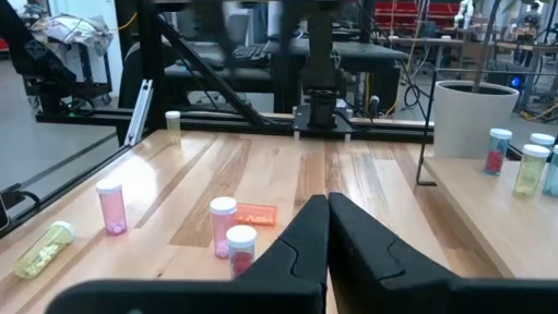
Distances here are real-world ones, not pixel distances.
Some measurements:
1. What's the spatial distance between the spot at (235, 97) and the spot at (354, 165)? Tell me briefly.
It's about 31 centimetres.
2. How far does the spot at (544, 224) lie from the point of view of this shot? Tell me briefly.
It's roughly 38 centimetres from the lens.
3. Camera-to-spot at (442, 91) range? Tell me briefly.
60 centimetres.
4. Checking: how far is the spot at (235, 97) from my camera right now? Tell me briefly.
Somewhere near 80 centimetres.
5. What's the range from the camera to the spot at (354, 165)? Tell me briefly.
The spot at (354, 165) sits about 66 centimetres away.
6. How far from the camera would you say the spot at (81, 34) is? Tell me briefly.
Roughly 86 centimetres from the viewpoint.
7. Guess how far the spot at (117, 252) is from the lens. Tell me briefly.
That's 40 centimetres.
